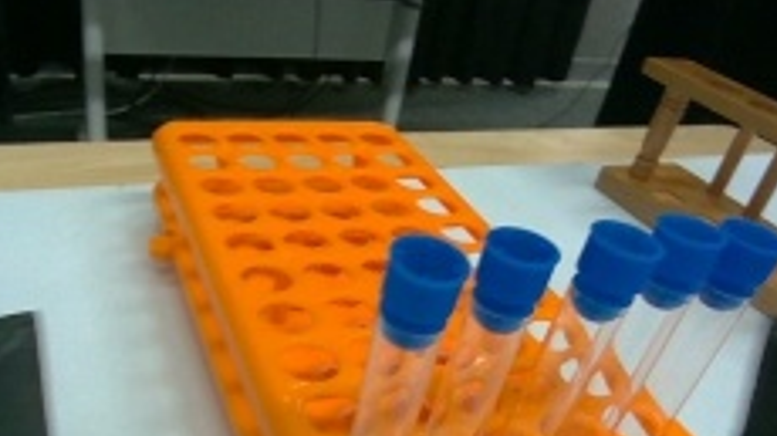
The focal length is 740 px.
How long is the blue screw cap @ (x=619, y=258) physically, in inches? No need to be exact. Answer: 1 in.
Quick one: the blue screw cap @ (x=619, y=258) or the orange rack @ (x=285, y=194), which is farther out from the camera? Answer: The orange rack.
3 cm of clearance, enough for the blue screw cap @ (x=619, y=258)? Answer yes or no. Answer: Yes.
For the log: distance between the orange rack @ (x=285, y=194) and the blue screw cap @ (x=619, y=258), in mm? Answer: 173 mm.
